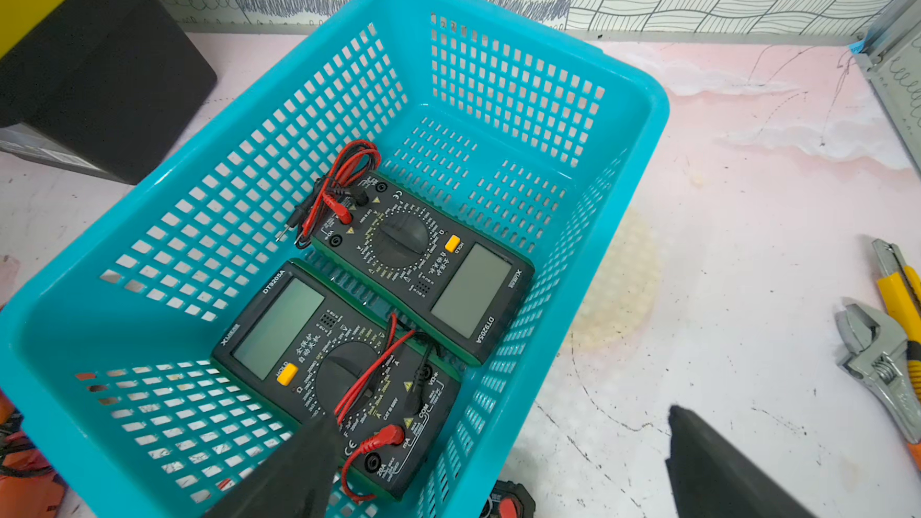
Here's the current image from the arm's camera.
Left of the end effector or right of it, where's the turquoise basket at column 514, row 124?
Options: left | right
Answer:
right
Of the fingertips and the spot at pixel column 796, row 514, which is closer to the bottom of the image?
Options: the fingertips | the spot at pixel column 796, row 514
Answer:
the spot at pixel column 796, row 514
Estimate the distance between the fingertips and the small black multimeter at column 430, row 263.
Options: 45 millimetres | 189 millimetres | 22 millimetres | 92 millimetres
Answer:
189 millimetres
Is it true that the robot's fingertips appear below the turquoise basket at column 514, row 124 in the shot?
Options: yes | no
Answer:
yes
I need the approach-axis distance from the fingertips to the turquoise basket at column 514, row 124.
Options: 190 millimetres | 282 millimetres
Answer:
282 millimetres
